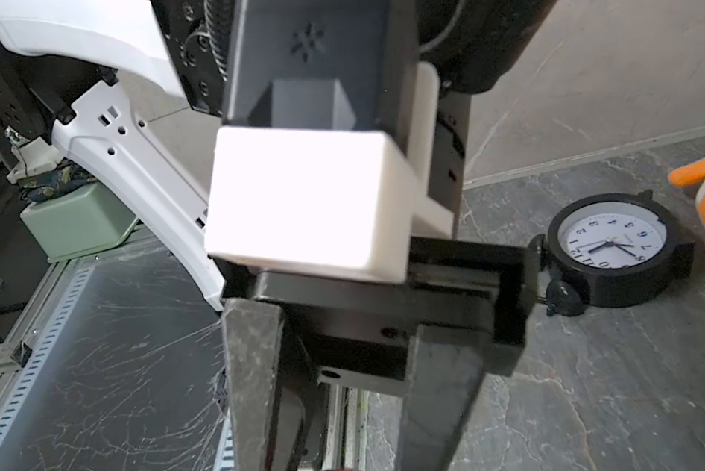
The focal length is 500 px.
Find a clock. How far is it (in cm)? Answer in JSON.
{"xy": [615, 249], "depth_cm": 45.9}
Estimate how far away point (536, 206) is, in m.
0.57
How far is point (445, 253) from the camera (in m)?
0.15
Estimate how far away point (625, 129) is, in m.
0.64
